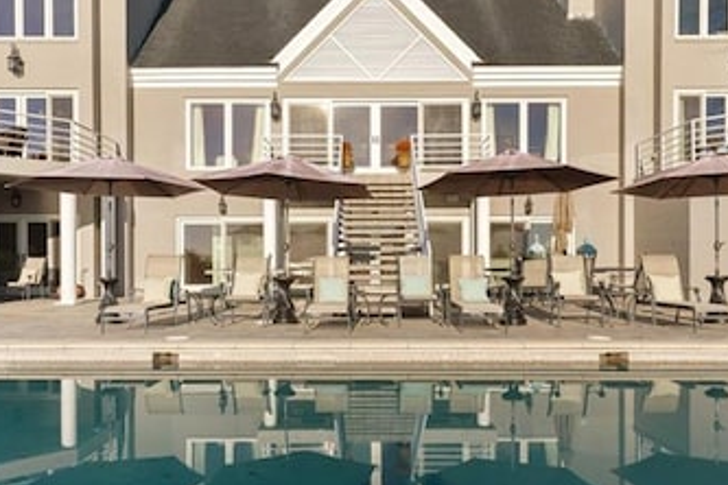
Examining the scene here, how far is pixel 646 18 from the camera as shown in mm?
20110

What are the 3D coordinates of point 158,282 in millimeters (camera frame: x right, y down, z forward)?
(-3685, 731, 13270)

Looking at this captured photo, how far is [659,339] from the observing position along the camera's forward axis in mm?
10835

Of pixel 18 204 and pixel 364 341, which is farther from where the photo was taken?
pixel 18 204

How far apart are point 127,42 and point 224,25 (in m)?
3.08

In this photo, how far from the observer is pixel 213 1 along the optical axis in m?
23.3

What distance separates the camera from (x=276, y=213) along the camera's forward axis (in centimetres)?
1781

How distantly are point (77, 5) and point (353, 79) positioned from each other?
24.7ft

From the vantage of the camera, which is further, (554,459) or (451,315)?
(451,315)

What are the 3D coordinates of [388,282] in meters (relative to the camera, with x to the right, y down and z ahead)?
(0.50, 0.86, 15.65)

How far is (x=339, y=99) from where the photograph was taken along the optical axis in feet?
65.2

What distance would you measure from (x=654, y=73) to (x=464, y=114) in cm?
519

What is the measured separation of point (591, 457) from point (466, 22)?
690 inches

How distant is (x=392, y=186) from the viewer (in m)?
18.3

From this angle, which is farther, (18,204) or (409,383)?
(18,204)

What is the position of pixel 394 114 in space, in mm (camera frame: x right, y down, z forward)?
(809, -3395, 19991)

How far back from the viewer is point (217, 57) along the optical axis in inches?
808

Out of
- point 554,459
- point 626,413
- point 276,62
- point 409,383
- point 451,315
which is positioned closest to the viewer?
point 554,459

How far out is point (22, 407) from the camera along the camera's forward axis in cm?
827

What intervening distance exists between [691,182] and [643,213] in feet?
21.6

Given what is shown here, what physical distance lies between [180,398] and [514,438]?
12.9 ft

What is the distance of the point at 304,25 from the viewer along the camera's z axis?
2170 centimetres

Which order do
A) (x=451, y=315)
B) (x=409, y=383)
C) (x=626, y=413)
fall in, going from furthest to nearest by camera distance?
(x=451, y=315)
(x=409, y=383)
(x=626, y=413)
